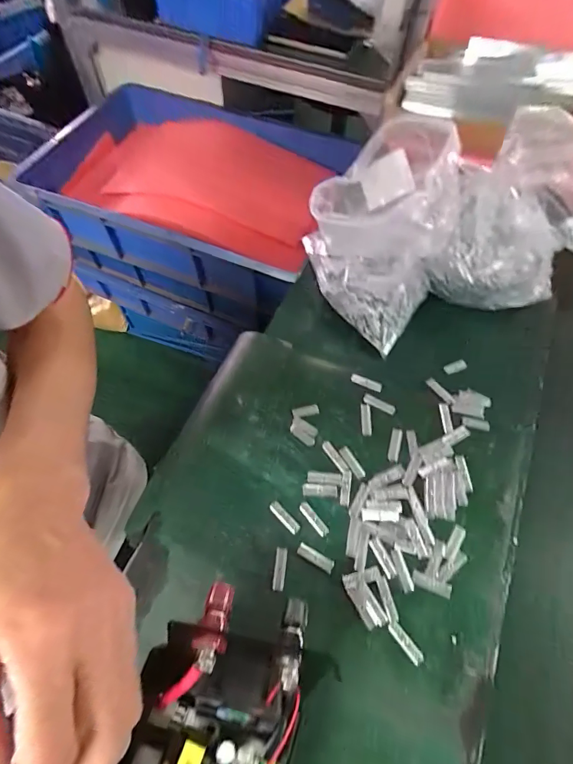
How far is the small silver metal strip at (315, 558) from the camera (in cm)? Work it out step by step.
Edges: (298, 547), (333, 568)
Actual size ≈ 3.3 cm
Size in pixels = √((333 − 298)² + (568 − 547)²) = 41 px
Focal length ≈ 400 px
Depth = focal length × actual size ÷ size in pixels = 400 × 3.3 ÷ 41 = 32.2 cm
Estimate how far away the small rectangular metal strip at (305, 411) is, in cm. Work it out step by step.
Edges: (292, 414), (318, 408)
Actual size ≈ 2.6 cm
Size in pixels = √((318 − 292)² + (414 − 408)²) = 27 px
Depth = focal length × actual size ÷ size in pixels = 400 × 2.6 ÷ 27 = 38.5 cm
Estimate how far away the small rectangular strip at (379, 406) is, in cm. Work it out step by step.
Edges: (363, 396), (395, 412)
Actual size ≈ 3.5 cm
Size in pixels = √((395 − 363)² + (412 − 396)²) = 36 px
Depth = focal length × actual size ÷ size in pixels = 400 × 3.5 ÷ 36 = 38.9 cm
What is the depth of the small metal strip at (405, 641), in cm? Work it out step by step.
Edges: (390, 623), (421, 663)
Actual size ≈ 3.8 cm
Size in pixels = √((421 − 390)² + (663 − 623)²) = 51 px
Depth = focal length × actual size ÷ size in pixels = 400 × 3.8 ÷ 51 = 29.8 cm
